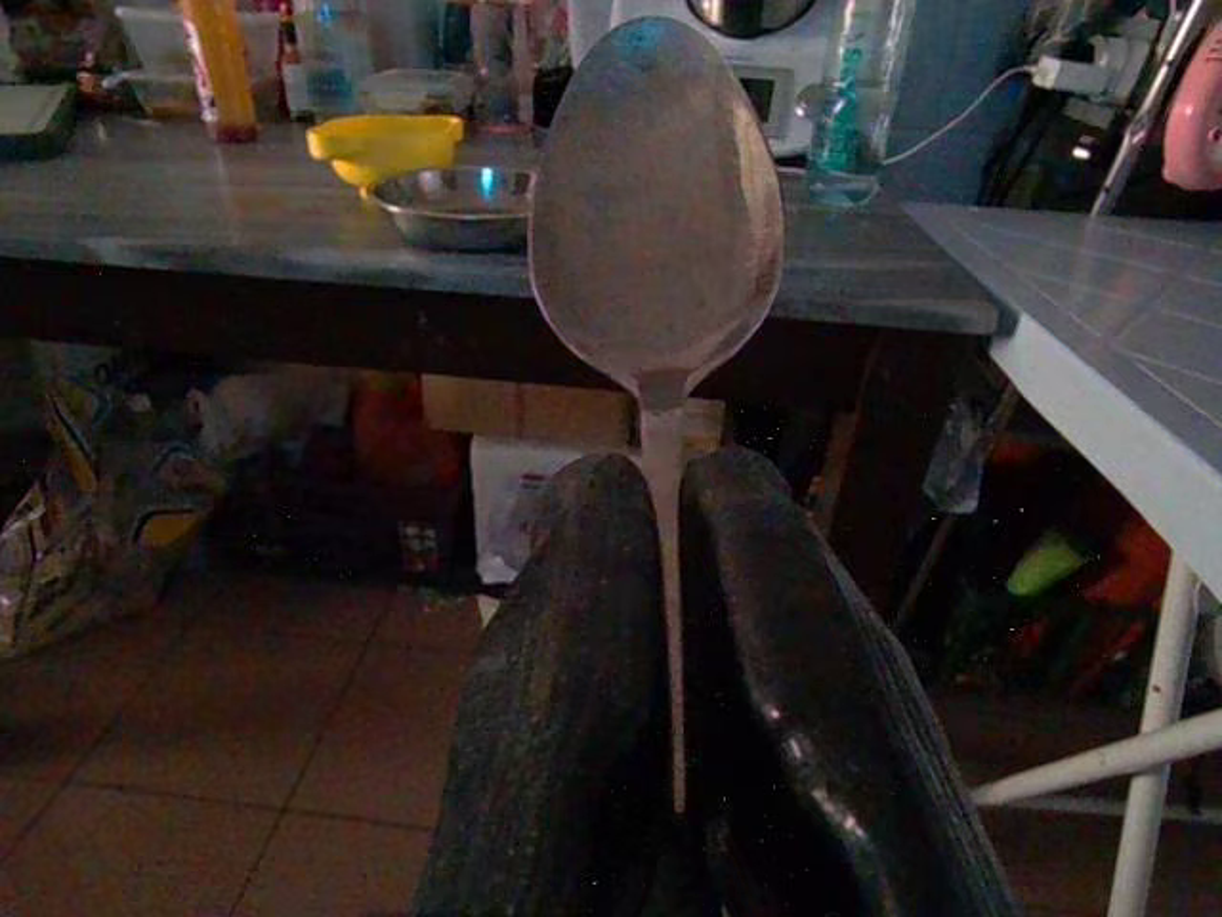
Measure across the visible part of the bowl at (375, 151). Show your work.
Physical span ~ 10.8 cm
Endpoints: (310, 151), (453, 151)
Span in the image = 453 - 310 = 143 px
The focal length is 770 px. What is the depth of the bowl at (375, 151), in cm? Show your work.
Distance from the camera = focal length * physical span / span in the image = 770 * 10.8 / 143 = 58.2 cm
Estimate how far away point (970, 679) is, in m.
1.036
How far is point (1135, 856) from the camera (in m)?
0.638
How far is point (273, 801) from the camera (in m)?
0.927
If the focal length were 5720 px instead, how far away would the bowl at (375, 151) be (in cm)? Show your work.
Distance from the camera = focal length * physical span / span in the image = 5720 * 10.8 / 143 = 432.0 cm
